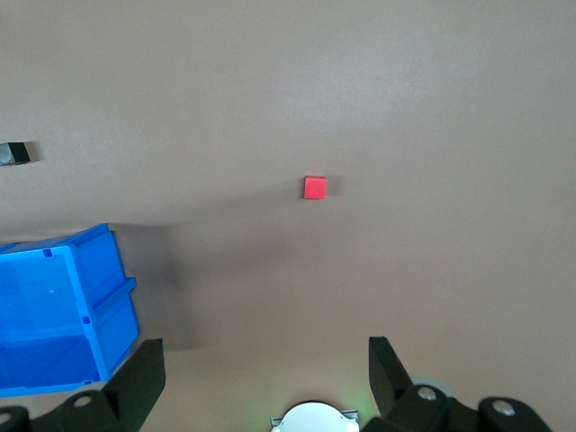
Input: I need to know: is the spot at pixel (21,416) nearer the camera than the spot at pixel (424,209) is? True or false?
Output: true
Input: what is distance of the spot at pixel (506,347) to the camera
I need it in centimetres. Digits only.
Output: 68.1
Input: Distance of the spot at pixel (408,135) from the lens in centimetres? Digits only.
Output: 59.8
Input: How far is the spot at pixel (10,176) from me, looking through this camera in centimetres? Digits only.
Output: 65.1
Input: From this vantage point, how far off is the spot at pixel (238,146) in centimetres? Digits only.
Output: 61.7
